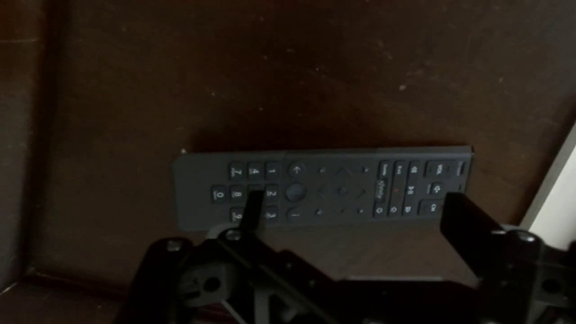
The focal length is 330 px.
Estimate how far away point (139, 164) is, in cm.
19.5
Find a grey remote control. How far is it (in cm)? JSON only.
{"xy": [323, 179], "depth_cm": 18.2}
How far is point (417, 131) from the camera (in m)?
0.201
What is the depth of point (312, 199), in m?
0.184
